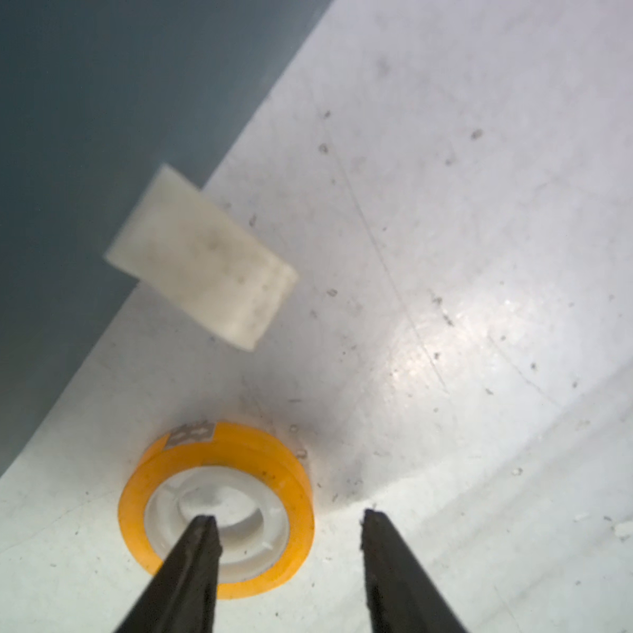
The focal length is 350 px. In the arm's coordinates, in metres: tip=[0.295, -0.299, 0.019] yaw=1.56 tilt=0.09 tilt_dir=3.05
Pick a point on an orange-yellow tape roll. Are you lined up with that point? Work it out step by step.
Orange-yellow tape roll: pixel (228, 444)
Going straight down, the gripper lands at: (276, 518)
Error right in the image ≈ -0.011 m
Error up in the image ≈ 0.026 m
Image right, in the arm's axes = (cos(yaw), sin(yaw)) = (cos(1.56), sin(1.56)) = (0.011, 1.000)
Image up, in the arm's axes = (-sin(yaw), cos(yaw)) = (-1.000, 0.011)
Move = error right · image right + error up · image up = -0.011 · (0.011, 1.000) + 0.026 · (-1.000, 0.011) = (-0.026, -0.011) m
Target = tip + move = (0.295, -0.299) + (-0.026, -0.011) = (0.269, -0.310) m
Distance to move = √((-0.026)² + (-0.011)²) = 0.028 m
Lined up (within 0.02 m)? 0.028 ≥ 0.02, so no
